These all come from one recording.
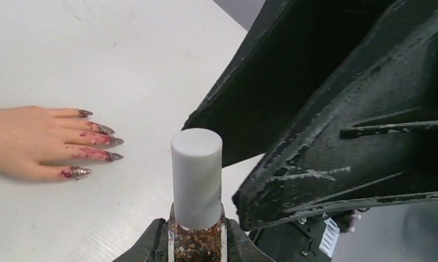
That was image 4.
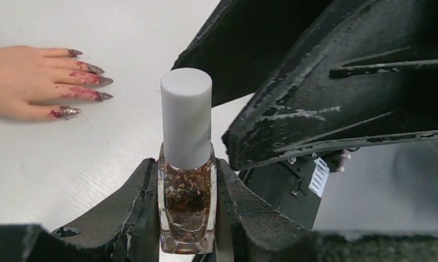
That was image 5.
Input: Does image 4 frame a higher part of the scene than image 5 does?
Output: yes
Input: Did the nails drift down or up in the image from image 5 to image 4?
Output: down
